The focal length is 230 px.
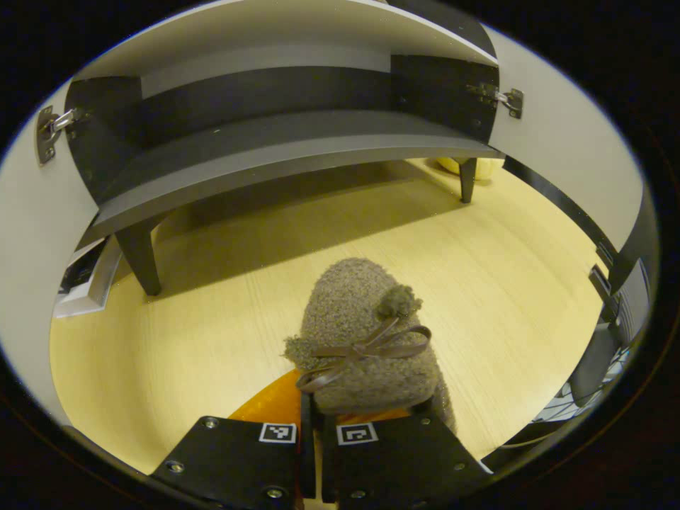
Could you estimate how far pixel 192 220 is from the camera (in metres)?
0.271

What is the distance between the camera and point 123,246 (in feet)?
0.437

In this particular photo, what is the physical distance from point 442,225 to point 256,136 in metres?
0.253

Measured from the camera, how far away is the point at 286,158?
14.3 centimetres

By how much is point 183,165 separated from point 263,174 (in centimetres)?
8.5

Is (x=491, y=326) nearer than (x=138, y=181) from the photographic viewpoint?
No

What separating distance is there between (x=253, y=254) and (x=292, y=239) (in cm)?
4.8

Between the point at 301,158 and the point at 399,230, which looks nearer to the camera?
the point at 301,158

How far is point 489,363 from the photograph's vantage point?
0.496ft

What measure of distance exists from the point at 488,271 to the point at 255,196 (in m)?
0.335

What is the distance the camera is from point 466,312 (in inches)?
7.48

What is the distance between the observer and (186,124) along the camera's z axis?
0.751 ft

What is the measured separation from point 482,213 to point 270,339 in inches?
13.75

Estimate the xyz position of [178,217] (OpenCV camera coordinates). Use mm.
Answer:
(-245, -67, 277)

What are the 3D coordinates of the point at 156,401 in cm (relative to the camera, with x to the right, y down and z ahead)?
(-15.4, 14.8, 10.5)

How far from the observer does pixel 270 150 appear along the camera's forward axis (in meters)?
0.155

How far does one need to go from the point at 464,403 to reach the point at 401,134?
296mm

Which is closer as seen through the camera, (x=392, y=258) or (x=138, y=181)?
(x=138, y=181)

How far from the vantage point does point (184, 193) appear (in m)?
0.122

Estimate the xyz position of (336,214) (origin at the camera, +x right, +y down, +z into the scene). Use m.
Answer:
(-0.004, -0.057, 0.281)

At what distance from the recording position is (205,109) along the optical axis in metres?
0.226
